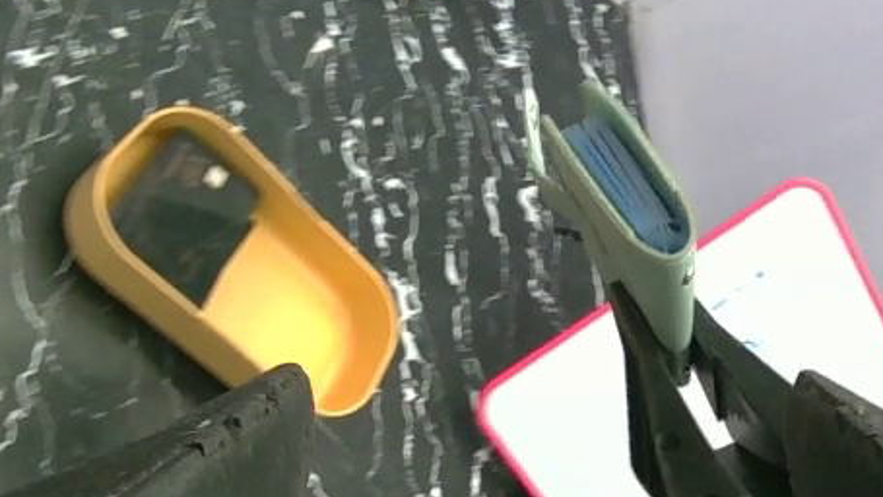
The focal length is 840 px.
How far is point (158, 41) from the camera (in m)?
0.483
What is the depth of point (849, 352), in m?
0.642
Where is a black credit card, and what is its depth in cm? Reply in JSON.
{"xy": [183, 216], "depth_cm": 43.7}
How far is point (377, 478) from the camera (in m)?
0.534
